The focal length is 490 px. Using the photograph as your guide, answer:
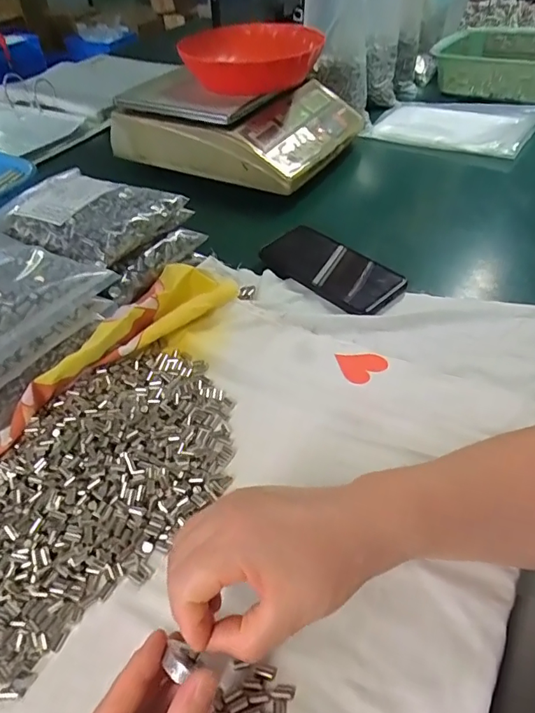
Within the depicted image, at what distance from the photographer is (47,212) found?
47.5 cm

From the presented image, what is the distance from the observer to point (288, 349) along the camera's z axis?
0.462 m

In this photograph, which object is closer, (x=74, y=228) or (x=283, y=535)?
(x=283, y=535)

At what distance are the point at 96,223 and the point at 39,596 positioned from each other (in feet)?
1.043

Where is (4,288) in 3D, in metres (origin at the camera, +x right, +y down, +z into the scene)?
(-0.207, -0.053, 0.381)

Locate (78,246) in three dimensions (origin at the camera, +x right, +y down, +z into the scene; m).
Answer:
(-0.176, -0.102, 0.451)

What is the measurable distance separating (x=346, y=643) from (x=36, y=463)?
24.7cm

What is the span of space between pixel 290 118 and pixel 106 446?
572 mm

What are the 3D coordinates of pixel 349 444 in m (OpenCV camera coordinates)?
(0.066, 0.070, 0.389)

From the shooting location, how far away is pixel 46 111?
3.075 feet

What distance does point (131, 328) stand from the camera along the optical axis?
0.460 m

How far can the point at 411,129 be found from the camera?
31.95 inches

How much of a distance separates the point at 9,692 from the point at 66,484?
122 millimetres

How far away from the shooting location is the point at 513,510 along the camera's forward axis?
0.261m

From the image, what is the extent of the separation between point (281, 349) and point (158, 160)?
438 mm

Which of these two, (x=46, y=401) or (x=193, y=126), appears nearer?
(x=46, y=401)

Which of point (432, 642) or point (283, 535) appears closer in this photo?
point (283, 535)

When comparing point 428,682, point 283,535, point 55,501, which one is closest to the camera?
point 283,535

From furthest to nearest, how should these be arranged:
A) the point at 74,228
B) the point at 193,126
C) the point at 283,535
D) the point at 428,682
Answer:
the point at 193,126 > the point at 74,228 > the point at 428,682 > the point at 283,535

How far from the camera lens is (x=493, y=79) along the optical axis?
86.9 centimetres

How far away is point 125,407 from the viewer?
0.408 m

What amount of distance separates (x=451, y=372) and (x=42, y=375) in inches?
13.87

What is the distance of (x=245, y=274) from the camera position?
0.558 m
